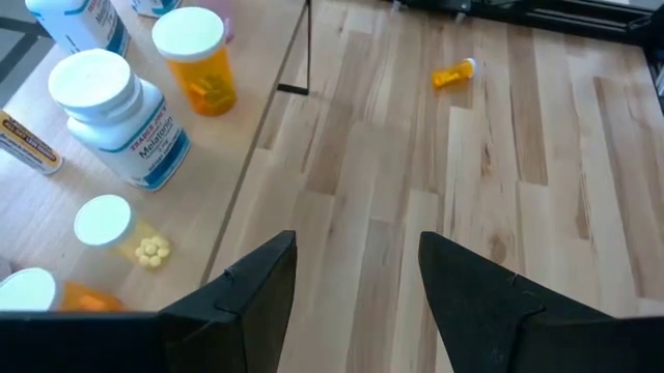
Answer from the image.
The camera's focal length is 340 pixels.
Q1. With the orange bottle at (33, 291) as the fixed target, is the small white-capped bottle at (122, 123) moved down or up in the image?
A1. Down

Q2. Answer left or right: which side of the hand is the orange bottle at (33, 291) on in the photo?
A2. Left

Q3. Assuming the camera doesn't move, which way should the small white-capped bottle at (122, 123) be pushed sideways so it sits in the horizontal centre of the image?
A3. Right

